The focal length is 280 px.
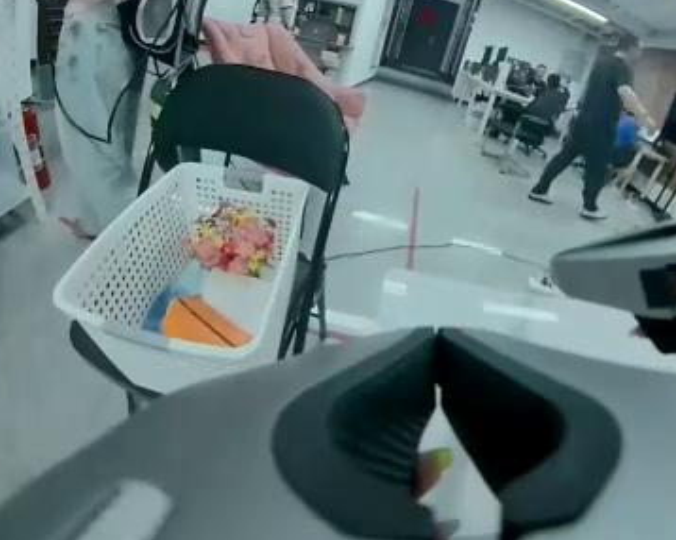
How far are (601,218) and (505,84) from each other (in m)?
1.891

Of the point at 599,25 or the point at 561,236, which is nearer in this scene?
the point at 561,236

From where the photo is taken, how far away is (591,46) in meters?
2.646

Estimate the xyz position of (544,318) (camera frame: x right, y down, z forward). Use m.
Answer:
(0.469, 0.143, 0.572)

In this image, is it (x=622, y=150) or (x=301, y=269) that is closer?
(x=301, y=269)

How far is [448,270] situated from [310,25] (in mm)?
3873

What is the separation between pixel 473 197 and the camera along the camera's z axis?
1.872 metres

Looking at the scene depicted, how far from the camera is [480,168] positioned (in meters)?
2.315

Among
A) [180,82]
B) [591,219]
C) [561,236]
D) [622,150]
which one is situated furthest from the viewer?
[622,150]

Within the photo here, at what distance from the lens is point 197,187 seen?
21.46 inches

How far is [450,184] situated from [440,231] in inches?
26.61

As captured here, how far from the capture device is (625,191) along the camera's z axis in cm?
251.9

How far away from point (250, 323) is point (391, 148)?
89.02 inches

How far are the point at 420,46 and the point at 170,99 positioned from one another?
512.4cm

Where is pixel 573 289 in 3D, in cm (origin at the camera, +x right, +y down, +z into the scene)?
(12.9, 2.0, 12.8)

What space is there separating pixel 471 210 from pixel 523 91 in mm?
2054

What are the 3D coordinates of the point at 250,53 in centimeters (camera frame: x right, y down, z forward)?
(-49.3, -97.7, 114.3)

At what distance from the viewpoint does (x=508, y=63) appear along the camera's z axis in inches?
85.24

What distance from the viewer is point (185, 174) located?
52.4 centimetres

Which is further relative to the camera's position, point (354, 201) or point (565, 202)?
point (565, 202)

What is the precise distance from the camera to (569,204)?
2.021m

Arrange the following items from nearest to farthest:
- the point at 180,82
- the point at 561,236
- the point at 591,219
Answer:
the point at 180,82
the point at 561,236
the point at 591,219

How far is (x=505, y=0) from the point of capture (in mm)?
2722
